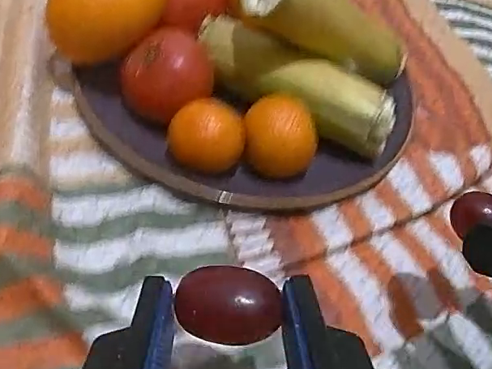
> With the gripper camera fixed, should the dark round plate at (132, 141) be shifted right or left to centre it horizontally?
right
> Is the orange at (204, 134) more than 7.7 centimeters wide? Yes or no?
no
